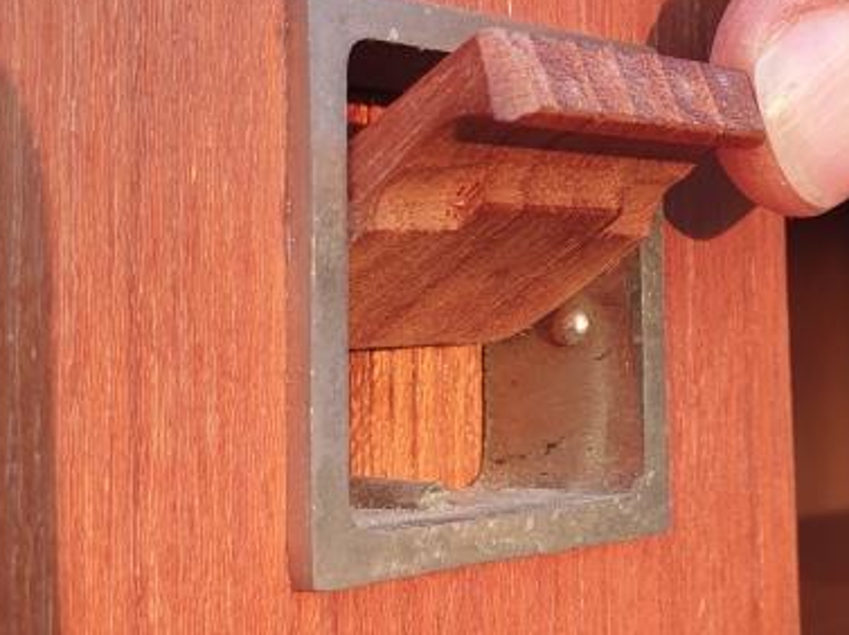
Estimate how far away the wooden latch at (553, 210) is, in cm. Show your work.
Edge pixels: (352, 352), (699, 62)
Actual size ~ 3.8 cm
Size in pixels = sqrt((699 - 352)**2 + (352 - 62)**2) = 452 px
Focal length ~ 1730 px
Depth = focal length * actual size / size in pixels = 1730 * 3.8 / 452 = 14.5 cm
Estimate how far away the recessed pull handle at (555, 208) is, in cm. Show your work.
Edge pixels: (354, 351), (703, 63)
Actual size ~ 3.8 cm
Size in pixels = sqrt((703 - 354)**2 + (351 - 63)**2) = 452 px
Depth = focal length * actual size / size in pixels = 1730 * 3.8 / 452 = 14.5 cm
